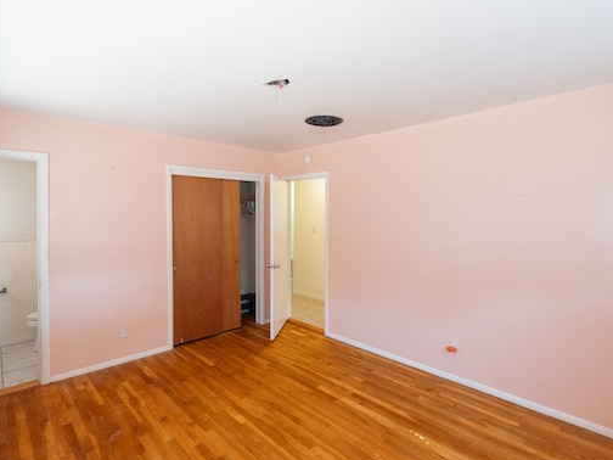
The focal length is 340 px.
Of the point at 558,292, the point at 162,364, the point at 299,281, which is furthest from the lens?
the point at 299,281

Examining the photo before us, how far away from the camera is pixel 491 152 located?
272cm

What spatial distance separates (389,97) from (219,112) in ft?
4.55

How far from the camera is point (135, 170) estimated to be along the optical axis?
11.7 feet

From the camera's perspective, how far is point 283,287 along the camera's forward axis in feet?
14.7

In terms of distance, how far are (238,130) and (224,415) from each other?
256cm

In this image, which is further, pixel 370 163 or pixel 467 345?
pixel 370 163

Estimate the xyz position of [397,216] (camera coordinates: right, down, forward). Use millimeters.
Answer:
(929, -141, 3428)

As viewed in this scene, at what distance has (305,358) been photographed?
3561mm

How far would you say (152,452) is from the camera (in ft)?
7.12

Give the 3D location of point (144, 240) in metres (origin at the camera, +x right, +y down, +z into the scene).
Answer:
(-1.68, 0.11, 3.63)

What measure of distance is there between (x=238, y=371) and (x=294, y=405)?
826 mm

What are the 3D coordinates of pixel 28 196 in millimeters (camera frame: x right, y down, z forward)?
(-3117, -372, 3992)

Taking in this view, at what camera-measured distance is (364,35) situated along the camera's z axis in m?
1.64

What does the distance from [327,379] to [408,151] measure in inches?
90.3

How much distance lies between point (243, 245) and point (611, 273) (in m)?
4.32

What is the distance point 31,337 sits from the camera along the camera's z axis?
160 inches

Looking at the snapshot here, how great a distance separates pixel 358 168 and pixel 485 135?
136 centimetres

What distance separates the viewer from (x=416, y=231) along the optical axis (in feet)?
10.7

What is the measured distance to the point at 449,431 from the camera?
7.54 feet

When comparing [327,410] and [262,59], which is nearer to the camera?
[262,59]

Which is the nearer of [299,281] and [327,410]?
[327,410]

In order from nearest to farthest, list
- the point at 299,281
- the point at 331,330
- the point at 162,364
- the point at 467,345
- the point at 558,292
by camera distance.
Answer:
the point at 558,292 < the point at 467,345 < the point at 162,364 < the point at 331,330 < the point at 299,281
